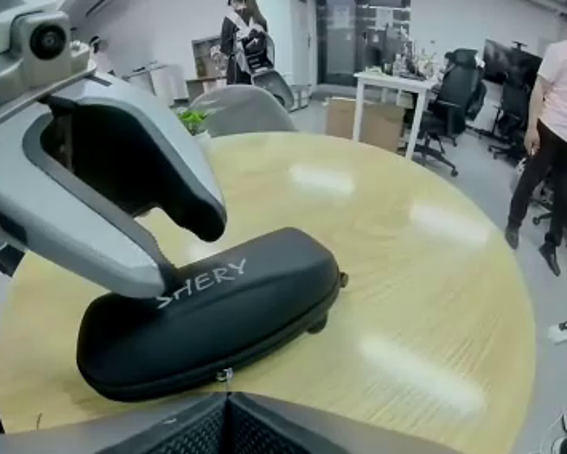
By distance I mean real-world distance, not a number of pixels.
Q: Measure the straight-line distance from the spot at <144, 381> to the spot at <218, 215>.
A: 3.6 in
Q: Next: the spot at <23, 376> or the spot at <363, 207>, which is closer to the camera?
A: The spot at <23, 376>
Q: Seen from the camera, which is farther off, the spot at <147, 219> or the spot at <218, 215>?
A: The spot at <147, 219>
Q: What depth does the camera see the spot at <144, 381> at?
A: 3.5 in
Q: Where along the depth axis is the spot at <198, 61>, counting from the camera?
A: 140.6 in
